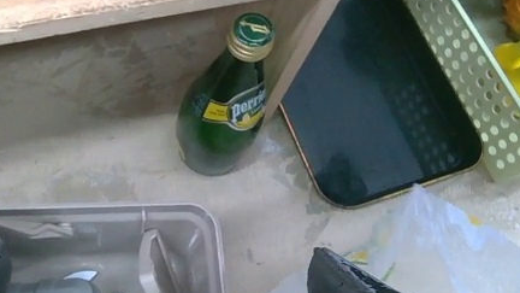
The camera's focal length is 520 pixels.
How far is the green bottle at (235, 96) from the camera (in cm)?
38.3
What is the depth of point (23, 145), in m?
0.471
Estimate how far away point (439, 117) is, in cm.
52.2
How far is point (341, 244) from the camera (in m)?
0.470
